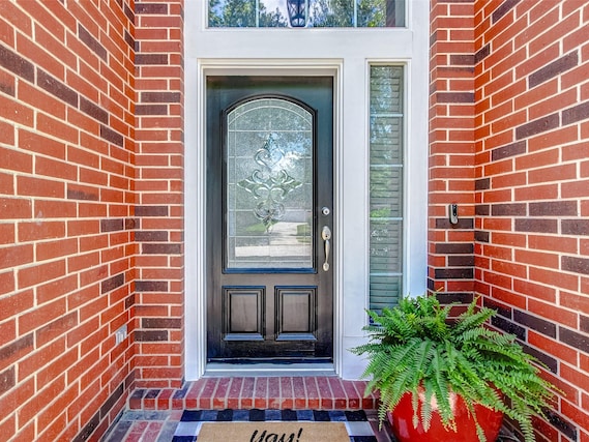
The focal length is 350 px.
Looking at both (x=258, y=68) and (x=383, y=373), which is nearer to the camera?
(x=383, y=373)

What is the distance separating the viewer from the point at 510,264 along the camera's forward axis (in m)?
1.84

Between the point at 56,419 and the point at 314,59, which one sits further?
the point at 314,59

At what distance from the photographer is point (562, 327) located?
59.9 inches

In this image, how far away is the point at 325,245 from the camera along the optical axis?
233 cm

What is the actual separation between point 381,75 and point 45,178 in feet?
6.40

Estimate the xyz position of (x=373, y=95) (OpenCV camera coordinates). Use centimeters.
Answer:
(50, -80, 227)

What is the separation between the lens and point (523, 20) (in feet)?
5.71

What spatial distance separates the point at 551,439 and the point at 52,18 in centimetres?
268

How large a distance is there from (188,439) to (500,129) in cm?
226

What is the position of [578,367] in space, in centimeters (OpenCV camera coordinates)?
(112, 58, 145)

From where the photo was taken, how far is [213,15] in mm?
2222

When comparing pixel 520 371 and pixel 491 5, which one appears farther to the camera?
pixel 491 5

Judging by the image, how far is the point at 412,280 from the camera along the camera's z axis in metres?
2.25

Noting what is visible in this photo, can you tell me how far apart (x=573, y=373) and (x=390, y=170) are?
1.34 m

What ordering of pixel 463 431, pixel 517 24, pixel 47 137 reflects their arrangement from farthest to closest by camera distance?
pixel 517 24, pixel 463 431, pixel 47 137

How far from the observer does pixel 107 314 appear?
1.73 metres

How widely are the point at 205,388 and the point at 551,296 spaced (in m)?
1.84

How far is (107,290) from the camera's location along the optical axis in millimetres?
1727

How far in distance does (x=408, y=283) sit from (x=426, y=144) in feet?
2.87

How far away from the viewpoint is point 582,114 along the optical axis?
4.65 ft

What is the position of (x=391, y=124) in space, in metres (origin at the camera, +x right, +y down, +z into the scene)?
(0.62, -0.62, 2.28)

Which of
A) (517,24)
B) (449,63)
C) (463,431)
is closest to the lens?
(463,431)
